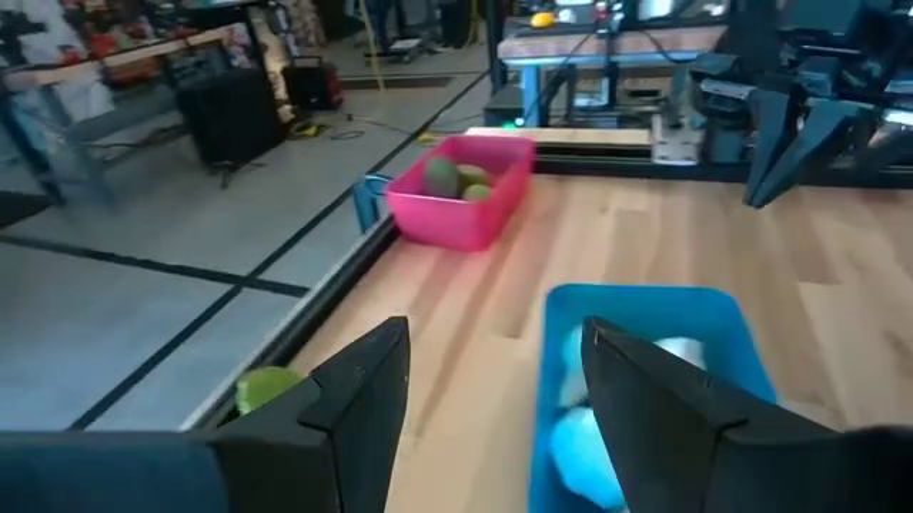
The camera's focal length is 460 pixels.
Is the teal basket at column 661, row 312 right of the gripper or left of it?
right
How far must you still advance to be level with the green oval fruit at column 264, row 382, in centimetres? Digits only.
18.2
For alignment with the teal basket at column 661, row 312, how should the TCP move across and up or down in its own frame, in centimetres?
13.4 right, 9.3 down
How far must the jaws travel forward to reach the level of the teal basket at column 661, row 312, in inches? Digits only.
8.0
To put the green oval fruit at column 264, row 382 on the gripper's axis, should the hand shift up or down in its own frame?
down
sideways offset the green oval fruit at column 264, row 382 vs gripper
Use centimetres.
15.0 left
